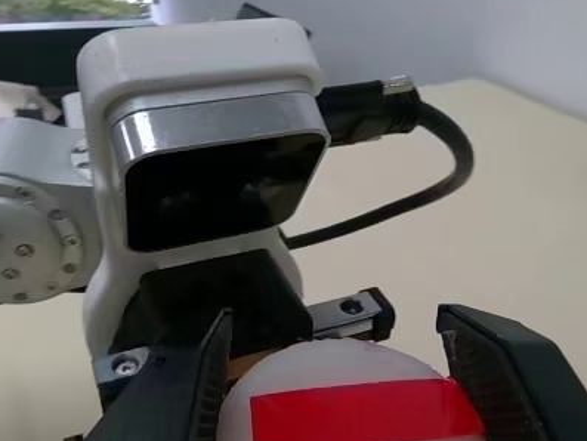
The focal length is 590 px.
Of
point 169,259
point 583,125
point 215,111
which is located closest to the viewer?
point 215,111

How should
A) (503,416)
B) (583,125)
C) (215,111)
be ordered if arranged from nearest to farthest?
(503,416) < (215,111) < (583,125)

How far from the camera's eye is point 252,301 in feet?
0.46

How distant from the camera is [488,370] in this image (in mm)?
80

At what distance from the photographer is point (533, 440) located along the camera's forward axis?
6.7cm

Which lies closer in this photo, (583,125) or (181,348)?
(181,348)

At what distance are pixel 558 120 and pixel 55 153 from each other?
0.66m

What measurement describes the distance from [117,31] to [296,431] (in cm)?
7.6

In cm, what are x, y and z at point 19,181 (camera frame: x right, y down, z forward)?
(-8.6, -1.2, 18.1)

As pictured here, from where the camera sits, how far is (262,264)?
0.488 feet

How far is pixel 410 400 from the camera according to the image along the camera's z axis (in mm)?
79

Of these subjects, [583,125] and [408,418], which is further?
[583,125]

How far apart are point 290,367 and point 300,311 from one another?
0.05 metres

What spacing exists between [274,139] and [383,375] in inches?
1.88

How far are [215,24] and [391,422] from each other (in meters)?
0.08

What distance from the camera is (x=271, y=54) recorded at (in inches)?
4.43

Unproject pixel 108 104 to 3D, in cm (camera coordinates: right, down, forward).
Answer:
(-3.3, -2.0, 10.4)

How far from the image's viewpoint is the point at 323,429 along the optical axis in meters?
0.08

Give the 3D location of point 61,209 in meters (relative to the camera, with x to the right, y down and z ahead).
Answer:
(-0.075, -0.003, 0.186)

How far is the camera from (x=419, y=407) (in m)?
0.08

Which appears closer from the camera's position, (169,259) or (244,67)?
(244,67)

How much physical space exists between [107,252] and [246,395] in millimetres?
74

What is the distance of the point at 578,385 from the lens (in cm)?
7.1
